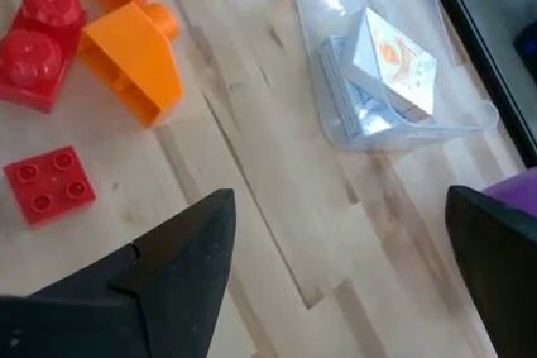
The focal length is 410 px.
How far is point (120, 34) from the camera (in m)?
0.238
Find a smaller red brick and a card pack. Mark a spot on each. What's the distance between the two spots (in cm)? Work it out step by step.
Smaller red brick: at (49, 184), depth ≈ 20.4 cm
Card pack: at (396, 66), depth ≈ 35.6 cm
Offset across the image ≈ 22.1 cm
Depth offset = 35.6 − 20.4 = 15.2 cm
Straight-line distance = √(offset across the image² + depth offset²) = √(22.1² + 15.2²) = 26.8 cm
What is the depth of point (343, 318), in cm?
29.5
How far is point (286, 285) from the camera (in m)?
0.279
